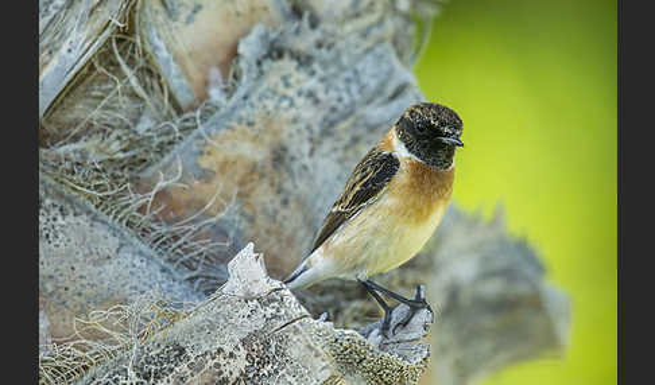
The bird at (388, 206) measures 1.7 inches across.
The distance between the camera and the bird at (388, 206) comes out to 22.0 inches.
